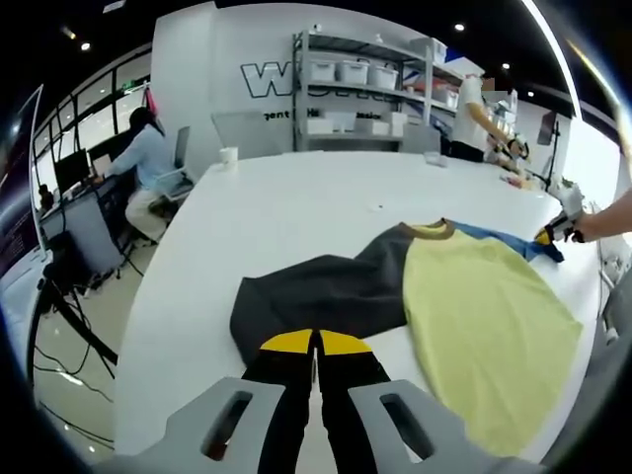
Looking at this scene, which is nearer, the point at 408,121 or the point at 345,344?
the point at 345,344

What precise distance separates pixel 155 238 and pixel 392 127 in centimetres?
271.5

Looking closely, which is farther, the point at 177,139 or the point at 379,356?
the point at 177,139

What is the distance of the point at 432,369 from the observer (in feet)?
0.52

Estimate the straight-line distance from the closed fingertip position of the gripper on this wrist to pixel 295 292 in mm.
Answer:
126

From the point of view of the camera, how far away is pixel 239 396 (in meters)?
0.05

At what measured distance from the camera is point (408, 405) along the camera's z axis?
45 millimetres

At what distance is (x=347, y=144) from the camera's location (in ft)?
8.05

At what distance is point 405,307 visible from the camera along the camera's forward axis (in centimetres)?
22.5

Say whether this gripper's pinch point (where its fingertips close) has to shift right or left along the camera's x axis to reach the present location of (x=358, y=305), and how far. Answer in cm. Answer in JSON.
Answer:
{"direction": "right", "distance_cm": 4.7}

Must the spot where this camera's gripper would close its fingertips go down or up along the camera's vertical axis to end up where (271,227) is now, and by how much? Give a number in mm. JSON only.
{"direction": "up", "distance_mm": 67}

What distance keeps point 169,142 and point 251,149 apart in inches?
65.23

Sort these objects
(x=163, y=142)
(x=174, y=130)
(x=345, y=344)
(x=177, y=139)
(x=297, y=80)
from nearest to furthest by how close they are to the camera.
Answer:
1. (x=345, y=344)
2. (x=163, y=142)
3. (x=177, y=139)
4. (x=174, y=130)
5. (x=297, y=80)

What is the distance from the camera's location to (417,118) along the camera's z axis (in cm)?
208.4

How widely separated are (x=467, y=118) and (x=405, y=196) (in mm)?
1208

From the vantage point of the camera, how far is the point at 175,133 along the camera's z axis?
1.72 m

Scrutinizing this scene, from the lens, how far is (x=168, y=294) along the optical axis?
23.6 centimetres

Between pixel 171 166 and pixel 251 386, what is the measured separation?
201.3 cm

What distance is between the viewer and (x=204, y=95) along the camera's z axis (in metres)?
1.67

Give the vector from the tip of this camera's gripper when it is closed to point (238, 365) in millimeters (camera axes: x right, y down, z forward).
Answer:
(-80, 80, 47)

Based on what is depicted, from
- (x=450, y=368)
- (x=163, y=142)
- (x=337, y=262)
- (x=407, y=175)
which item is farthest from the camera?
(x=163, y=142)

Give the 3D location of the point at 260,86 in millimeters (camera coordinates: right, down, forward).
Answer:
(-688, -1724, 1889)

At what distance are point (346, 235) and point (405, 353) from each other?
223mm

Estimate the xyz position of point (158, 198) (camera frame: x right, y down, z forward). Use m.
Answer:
(-1.319, -0.307, 1.322)

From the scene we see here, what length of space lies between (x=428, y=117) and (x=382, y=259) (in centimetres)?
252.4

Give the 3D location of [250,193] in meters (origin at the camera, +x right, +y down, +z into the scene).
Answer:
(-0.183, -0.114, 0.523)
